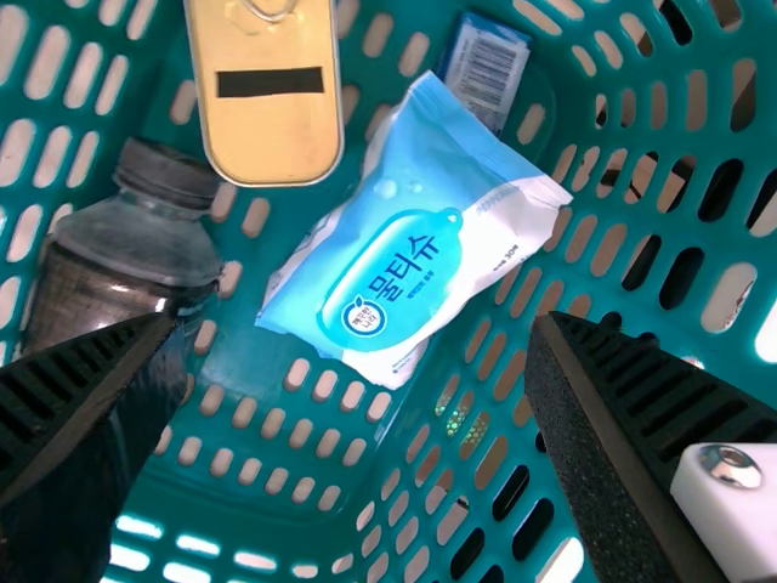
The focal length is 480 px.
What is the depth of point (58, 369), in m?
0.09
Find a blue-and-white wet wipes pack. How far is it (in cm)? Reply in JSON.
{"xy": [406, 243], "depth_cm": 19.2}
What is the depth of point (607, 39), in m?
0.19
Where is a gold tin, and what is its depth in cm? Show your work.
Pixel: (270, 97)
Edge pixels: (199, 96), (337, 87)
Apparent size = √((337 − 199)² + (96 − 87)²) = 138 px
Actual size ≈ 5.5 cm
Distance from the camera = focal length × actual size ÷ apparent size = 480 × 5.5 ÷ 138 = 19.1 cm
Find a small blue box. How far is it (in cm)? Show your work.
Pixel: (482, 73)
Edge pixels: (443, 58), (518, 86)
Apparent size = √((518 − 443)² + (86 − 58)²) = 80 px
Actual size ≈ 3.8 cm
Distance from the camera = focal length × actual size ÷ apparent size = 480 × 3.8 ÷ 80 = 22.8 cm
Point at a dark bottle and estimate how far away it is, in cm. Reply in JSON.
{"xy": [141, 243], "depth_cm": 19.1}
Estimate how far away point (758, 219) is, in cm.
13.5
